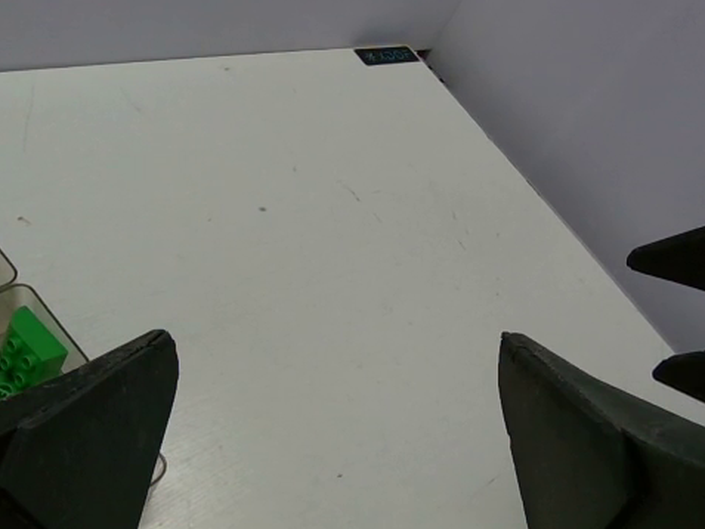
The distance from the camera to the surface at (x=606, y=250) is 0.797 meters.
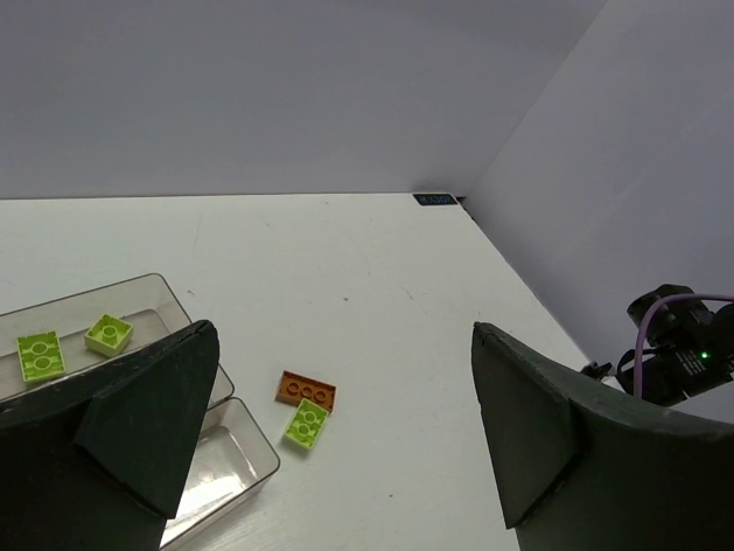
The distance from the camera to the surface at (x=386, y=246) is 0.758 meters.
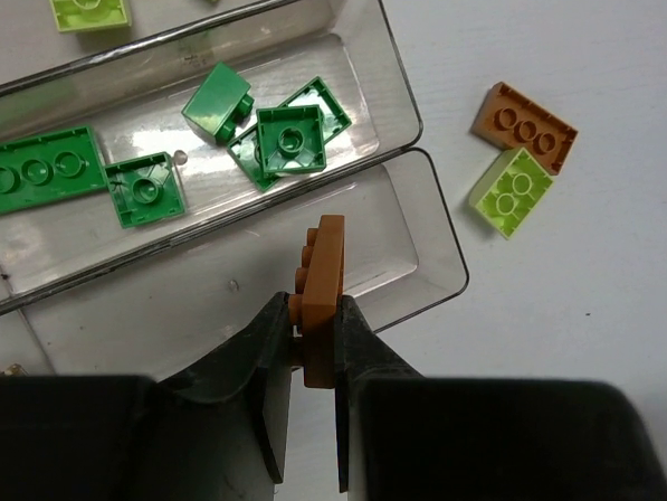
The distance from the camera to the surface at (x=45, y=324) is 0.236 meters.
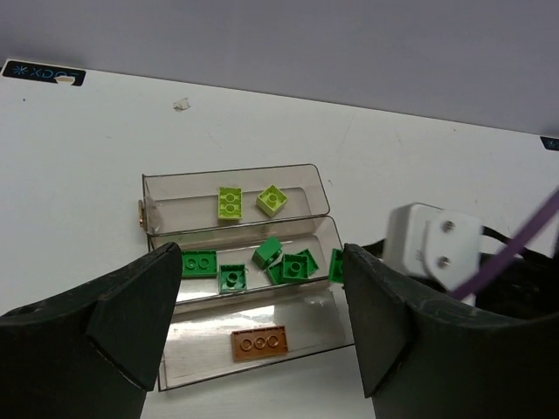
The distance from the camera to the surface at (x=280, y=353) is 0.402 meters.
